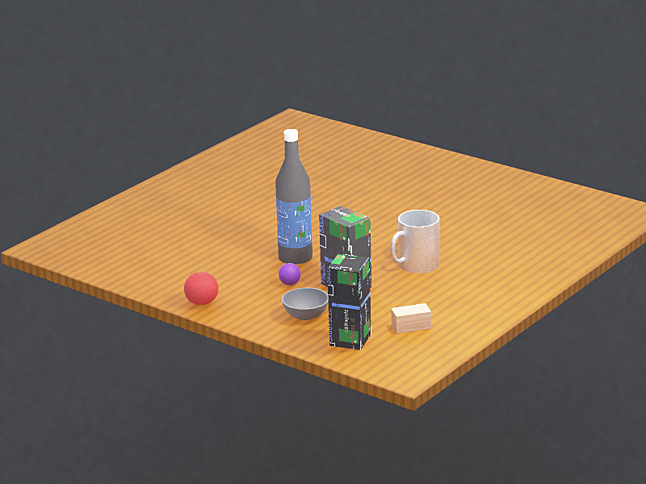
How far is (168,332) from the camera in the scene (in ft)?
19.137

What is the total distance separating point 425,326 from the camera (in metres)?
4.050

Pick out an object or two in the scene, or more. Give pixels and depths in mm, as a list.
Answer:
- mug (417, 241): 4254 mm
- box (349, 301): 3941 mm

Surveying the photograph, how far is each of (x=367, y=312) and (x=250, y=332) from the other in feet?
0.828

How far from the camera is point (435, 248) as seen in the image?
4.279m

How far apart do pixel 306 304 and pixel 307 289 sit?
0.101 feet

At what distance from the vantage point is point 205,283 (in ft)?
13.593

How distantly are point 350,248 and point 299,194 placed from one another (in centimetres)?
20.5

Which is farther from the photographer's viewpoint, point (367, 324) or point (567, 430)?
point (567, 430)

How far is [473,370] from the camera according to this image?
557.9 centimetres

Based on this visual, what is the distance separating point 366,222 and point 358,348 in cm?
30.9

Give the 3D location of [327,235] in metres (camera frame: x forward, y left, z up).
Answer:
(4.183, -0.009, 0.013)

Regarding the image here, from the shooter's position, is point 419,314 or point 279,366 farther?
point 279,366

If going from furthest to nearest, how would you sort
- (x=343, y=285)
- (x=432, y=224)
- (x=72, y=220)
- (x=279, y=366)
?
1. (x=279, y=366)
2. (x=72, y=220)
3. (x=432, y=224)
4. (x=343, y=285)

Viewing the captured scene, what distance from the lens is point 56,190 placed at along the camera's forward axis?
6.786 m

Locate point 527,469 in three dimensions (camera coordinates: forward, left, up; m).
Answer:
(5.103, -0.530, -0.591)

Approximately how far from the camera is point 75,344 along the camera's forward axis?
18.966 feet

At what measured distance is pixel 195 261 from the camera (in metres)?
4.368
